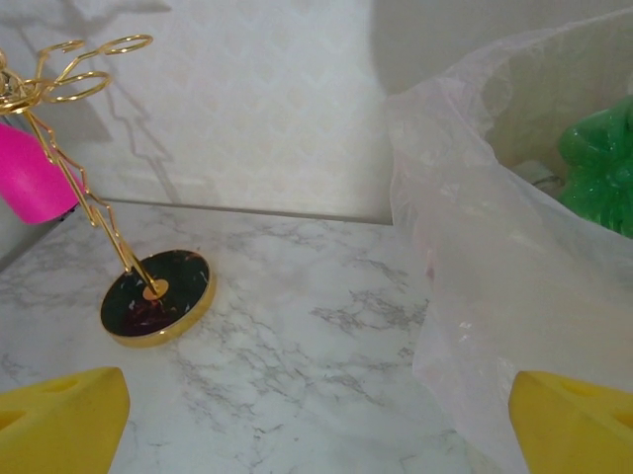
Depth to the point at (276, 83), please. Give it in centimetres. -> 47.3 centimetres
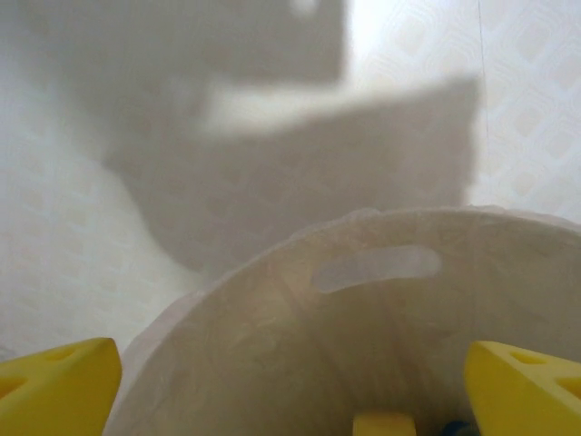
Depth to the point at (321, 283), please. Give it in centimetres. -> 24.6 centimetres
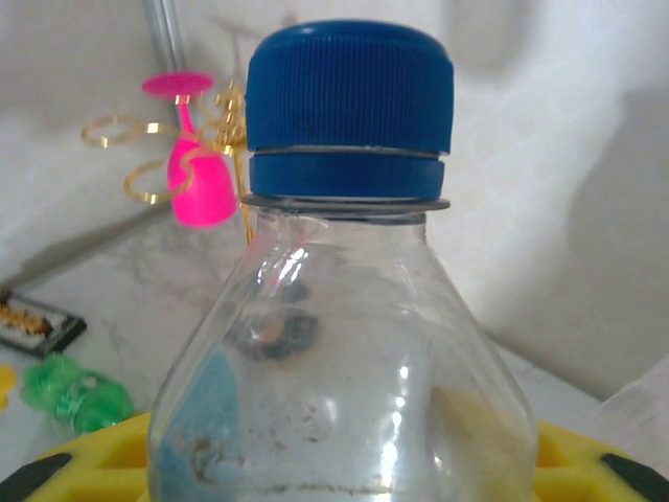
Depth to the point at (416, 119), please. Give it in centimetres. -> 6.4 centimetres
